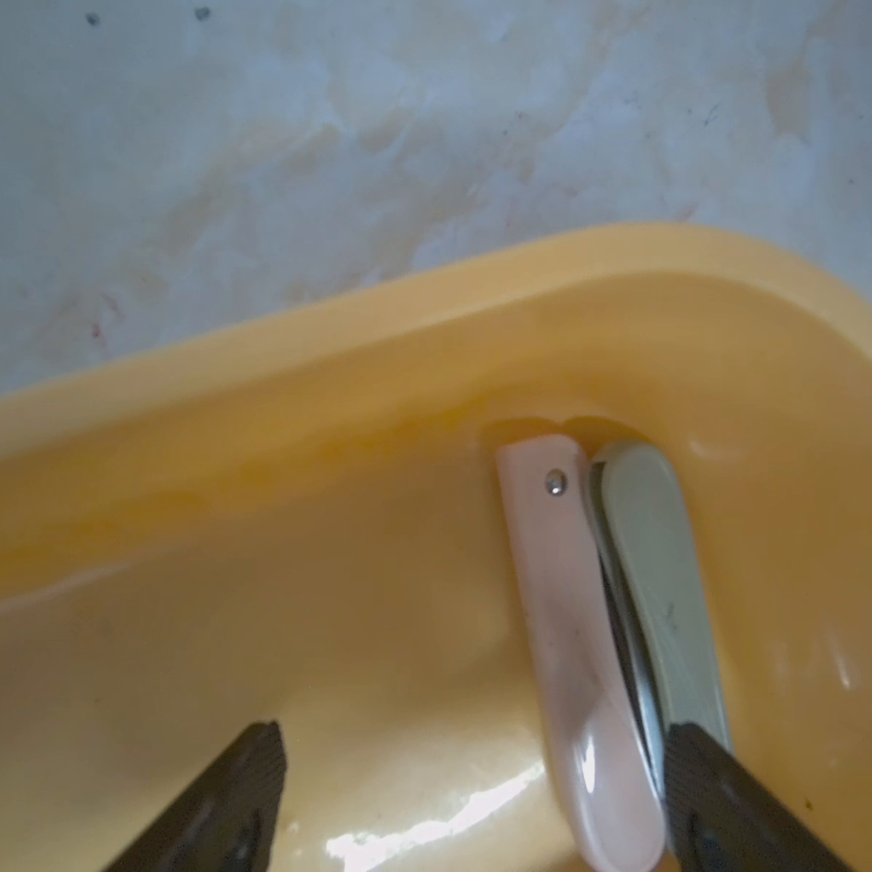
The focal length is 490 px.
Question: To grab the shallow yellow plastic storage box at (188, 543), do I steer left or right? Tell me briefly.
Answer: I'd say left.

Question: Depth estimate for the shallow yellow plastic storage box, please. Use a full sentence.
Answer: The shallow yellow plastic storage box sits about 9.8 cm away.

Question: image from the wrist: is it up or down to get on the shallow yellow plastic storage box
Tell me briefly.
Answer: I'd say up.

